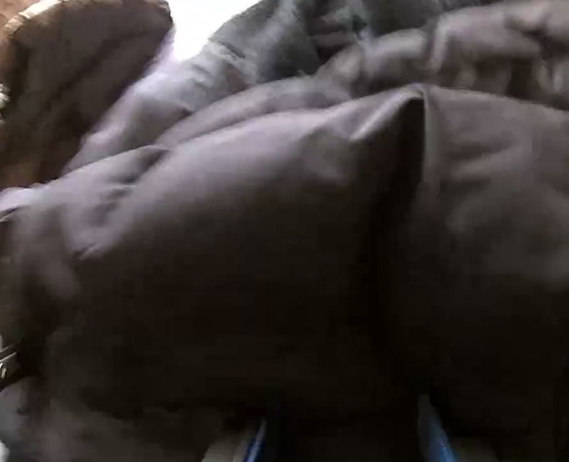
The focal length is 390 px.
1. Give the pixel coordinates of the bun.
not in the image
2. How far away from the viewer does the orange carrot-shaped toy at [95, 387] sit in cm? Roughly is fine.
no orange carrot-shaped toy in view
